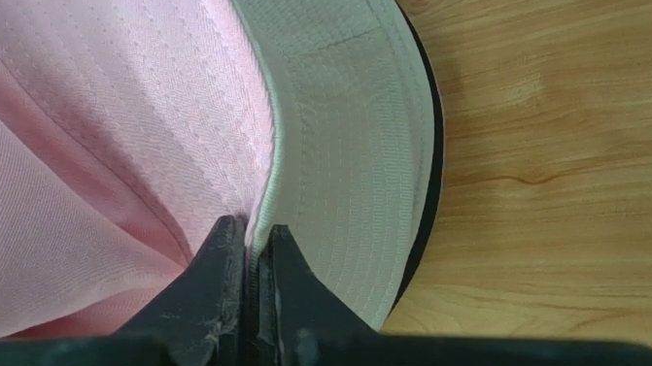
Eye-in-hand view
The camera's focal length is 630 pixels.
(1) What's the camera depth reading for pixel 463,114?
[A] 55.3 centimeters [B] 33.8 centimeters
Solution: [B] 33.8 centimeters
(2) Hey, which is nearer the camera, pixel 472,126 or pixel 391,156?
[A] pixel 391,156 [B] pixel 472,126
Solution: [A] pixel 391,156
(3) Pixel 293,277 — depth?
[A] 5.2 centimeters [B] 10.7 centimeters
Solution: [B] 10.7 centimeters
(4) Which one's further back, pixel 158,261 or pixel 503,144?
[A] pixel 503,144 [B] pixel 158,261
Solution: [A] pixel 503,144
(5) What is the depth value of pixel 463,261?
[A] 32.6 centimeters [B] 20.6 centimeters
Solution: [A] 32.6 centimeters
